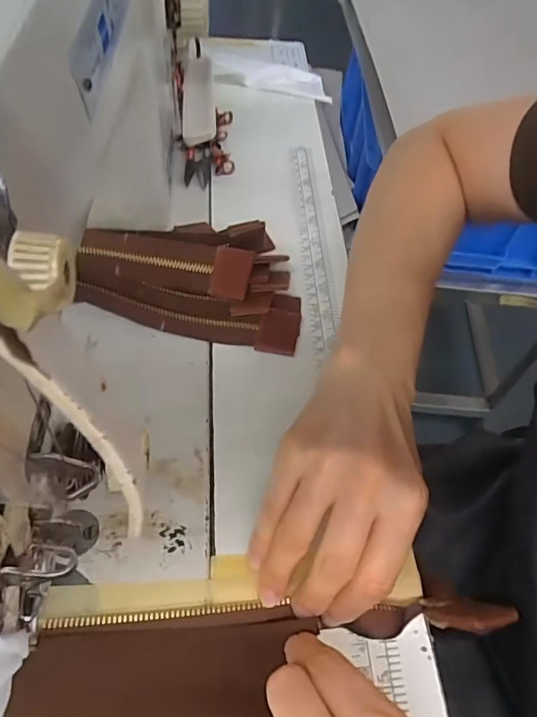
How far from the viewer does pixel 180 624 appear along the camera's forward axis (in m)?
0.244

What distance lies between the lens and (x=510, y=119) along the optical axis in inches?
12.96

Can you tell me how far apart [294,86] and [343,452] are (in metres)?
0.448

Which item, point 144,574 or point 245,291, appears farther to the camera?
point 245,291

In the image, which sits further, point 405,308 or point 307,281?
point 307,281

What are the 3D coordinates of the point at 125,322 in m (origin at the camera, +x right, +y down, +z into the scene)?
(-0.095, -0.024, 0.341)

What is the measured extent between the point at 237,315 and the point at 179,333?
0.041 m

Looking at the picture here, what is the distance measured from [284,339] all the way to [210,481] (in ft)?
0.352

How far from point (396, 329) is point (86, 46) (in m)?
0.194

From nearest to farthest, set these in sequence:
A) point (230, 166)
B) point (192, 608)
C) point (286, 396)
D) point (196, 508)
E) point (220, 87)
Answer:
1. point (192, 608)
2. point (196, 508)
3. point (286, 396)
4. point (230, 166)
5. point (220, 87)

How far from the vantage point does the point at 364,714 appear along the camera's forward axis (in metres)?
0.166

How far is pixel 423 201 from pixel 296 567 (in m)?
0.235

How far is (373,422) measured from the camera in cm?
24.6

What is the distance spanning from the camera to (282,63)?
55.6 cm

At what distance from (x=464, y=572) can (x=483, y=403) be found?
742 mm

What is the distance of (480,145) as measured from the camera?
0.339 metres

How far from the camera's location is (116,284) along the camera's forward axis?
34.9 centimetres

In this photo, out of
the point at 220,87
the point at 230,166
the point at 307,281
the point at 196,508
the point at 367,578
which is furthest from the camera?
the point at 220,87

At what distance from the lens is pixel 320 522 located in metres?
0.228

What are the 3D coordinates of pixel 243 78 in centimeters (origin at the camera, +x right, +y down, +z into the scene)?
(-2.6, -29.0, 53.2)

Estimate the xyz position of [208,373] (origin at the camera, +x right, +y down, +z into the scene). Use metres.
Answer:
(-0.039, 0.010, 0.330)

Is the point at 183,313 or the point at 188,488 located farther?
the point at 183,313

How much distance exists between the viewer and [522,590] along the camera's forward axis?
0.367m
